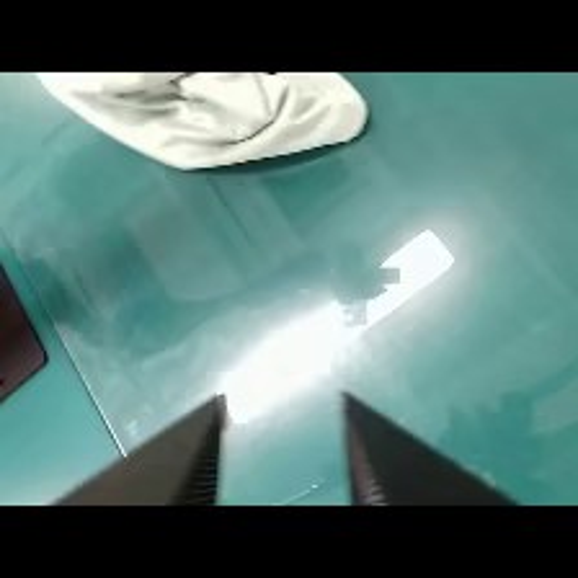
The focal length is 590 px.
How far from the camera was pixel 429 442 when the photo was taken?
1.505 ft

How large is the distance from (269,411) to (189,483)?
387 mm

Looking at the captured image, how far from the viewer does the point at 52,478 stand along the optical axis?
0.59 m

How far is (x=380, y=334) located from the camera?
48.3cm

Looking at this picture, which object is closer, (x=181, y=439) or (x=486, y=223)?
(x=181, y=439)

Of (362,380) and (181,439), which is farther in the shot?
(362,380)

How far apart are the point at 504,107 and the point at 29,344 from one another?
49.6cm

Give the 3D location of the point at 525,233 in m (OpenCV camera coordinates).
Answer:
(0.208, -0.066, 0.449)

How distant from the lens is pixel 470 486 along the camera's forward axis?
108 mm

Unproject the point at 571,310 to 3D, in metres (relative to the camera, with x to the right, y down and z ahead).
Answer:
(0.233, -0.007, 0.431)

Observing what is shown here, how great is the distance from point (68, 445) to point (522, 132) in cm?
49.3

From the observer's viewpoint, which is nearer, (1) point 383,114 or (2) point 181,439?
(2) point 181,439

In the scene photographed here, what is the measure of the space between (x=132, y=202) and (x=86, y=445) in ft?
0.80

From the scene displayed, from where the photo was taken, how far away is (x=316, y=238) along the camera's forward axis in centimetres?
51.3

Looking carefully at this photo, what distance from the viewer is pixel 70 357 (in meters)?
0.60

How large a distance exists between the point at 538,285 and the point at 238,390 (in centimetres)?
25.6

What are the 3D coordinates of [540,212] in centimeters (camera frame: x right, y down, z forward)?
(21.8, -8.2, 44.7)

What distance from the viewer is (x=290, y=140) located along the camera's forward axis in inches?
19.76

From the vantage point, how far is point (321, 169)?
0.52 meters

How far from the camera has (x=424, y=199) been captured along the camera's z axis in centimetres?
48.1

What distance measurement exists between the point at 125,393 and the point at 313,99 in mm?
318
